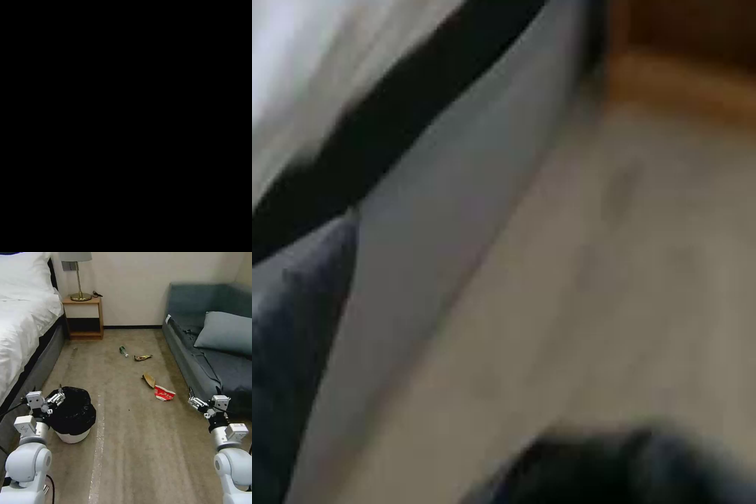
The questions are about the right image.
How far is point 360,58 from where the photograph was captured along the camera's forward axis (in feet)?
2.058

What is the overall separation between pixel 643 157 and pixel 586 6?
30.5 centimetres

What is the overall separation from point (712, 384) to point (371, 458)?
0.423m

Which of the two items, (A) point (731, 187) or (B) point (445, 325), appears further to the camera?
(A) point (731, 187)

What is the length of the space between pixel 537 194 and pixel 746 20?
0.696 m

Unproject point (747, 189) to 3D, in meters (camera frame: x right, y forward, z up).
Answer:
(0.448, 1.295, 0.085)

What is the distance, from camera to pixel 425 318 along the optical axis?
0.942 metres

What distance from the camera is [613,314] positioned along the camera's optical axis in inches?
39.80

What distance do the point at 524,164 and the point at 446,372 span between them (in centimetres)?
39.9

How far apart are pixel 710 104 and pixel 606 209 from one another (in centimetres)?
41.6

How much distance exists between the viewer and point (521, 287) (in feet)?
3.458

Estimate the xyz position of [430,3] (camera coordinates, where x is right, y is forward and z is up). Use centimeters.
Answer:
(-7.2, 74.1, 18.7)

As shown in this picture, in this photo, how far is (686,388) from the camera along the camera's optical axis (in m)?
0.900

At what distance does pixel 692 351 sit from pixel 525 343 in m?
0.223

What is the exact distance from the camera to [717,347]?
3.152 feet

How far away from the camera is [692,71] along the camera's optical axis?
1.526 meters

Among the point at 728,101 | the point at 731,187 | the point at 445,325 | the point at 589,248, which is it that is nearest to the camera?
the point at 445,325

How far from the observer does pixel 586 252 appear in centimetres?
112.5

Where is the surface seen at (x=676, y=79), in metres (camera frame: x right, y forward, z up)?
(0.364, 1.502, 0.272)

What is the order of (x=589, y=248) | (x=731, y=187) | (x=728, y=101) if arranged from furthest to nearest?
1. (x=728, y=101)
2. (x=731, y=187)
3. (x=589, y=248)

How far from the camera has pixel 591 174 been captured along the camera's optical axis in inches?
51.56

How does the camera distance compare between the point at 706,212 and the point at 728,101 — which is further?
the point at 728,101

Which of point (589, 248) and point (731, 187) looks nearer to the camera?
point (589, 248)
